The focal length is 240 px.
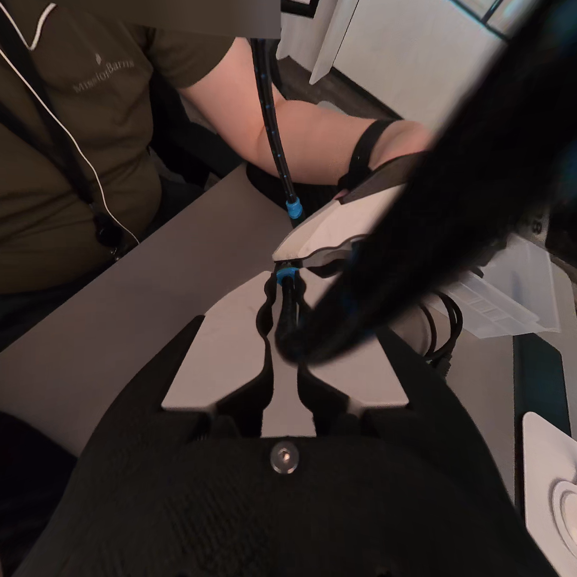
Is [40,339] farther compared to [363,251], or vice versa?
[40,339]

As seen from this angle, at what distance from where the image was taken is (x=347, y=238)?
0.503 feet

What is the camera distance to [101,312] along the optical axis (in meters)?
0.251

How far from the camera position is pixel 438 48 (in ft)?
6.222

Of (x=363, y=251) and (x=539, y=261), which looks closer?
(x=363, y=251)

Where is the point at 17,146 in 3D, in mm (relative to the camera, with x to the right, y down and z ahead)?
(-252, -133, 226)

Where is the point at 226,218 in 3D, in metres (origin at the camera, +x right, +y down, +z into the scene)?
(-0.089, -0.102, 0.351)

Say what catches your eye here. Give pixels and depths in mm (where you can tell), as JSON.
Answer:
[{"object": "black braided cable", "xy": [287, 299]}, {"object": "clear plastic bin", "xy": [505, 296]}, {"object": "coiled black cable", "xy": [437, 328]}, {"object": "white tray", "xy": [549, 468], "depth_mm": 347}]

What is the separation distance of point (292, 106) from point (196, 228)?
19.8 cm

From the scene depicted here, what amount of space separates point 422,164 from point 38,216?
1.233ft

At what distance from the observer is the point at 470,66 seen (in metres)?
1.892

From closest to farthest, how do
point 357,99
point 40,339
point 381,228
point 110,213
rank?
1. point 381,228
2. point 40,339
3. point 110,213
4. point 357,99

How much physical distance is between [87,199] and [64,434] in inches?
9.82

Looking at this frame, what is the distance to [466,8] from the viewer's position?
1.735 metres

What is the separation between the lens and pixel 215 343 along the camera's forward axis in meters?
0.083

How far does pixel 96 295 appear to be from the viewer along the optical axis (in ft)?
0.837

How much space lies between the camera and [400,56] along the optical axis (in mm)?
2022

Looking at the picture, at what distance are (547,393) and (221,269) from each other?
577 mm
